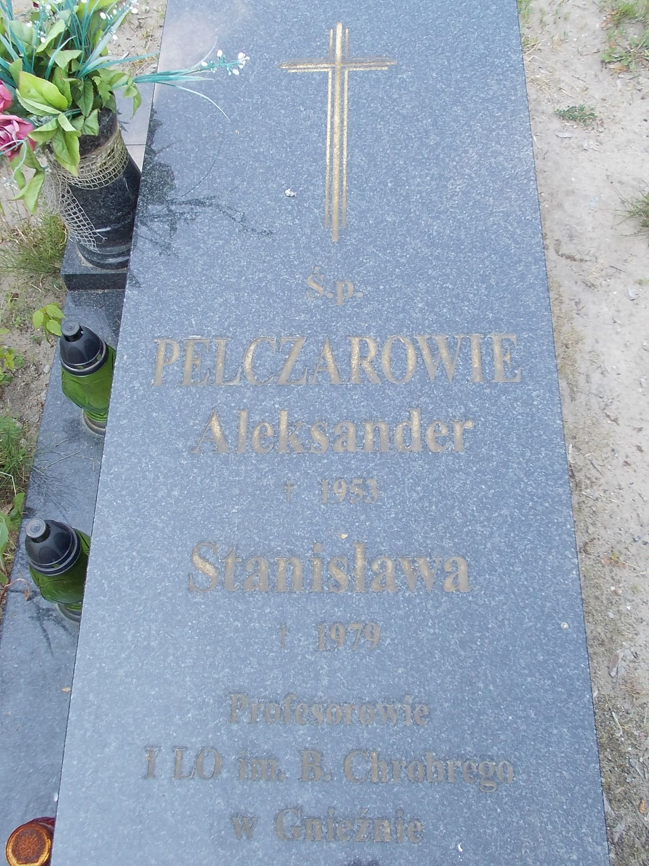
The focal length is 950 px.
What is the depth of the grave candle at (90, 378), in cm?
150.0
